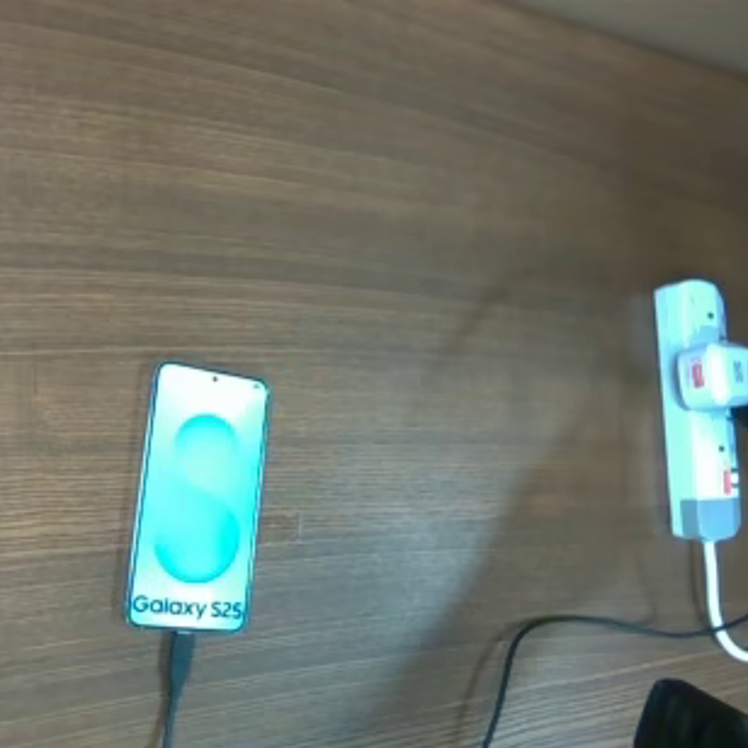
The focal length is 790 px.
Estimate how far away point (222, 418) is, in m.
0.45
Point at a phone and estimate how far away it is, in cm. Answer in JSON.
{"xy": [202, 469], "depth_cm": 44.3}
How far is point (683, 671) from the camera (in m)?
0.61
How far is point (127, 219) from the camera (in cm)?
44.3
